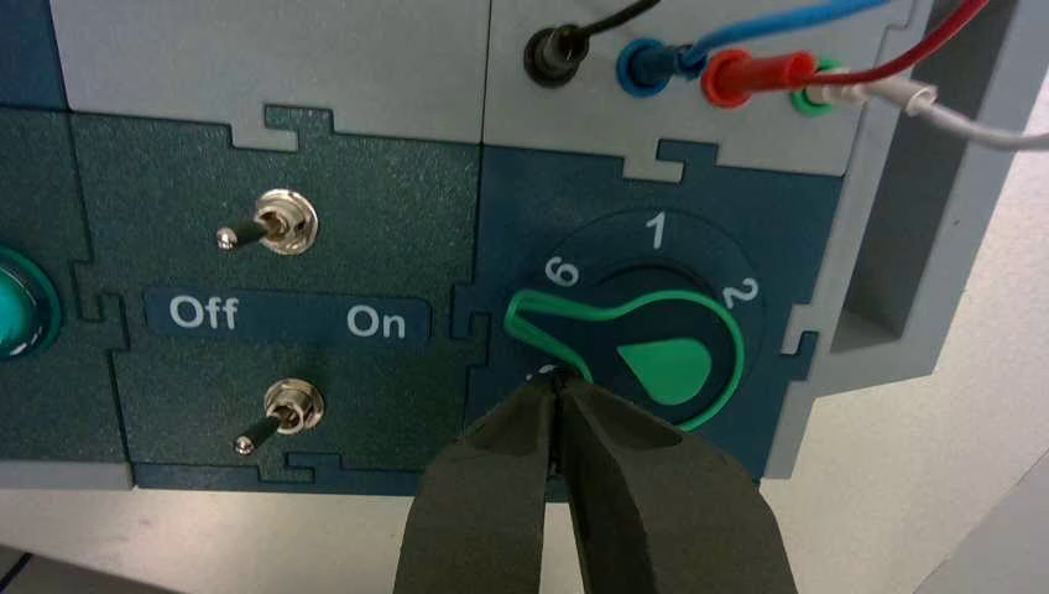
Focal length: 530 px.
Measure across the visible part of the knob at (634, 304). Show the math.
Physical size ≈ 7.2 cm
Opposite edges: (531, 273), (761, 344)
Apparent size = √((761 - 531)² + (344 - 273)²) = 241 px
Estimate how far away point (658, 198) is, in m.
0.140
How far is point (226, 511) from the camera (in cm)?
26.4
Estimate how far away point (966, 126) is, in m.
0.092
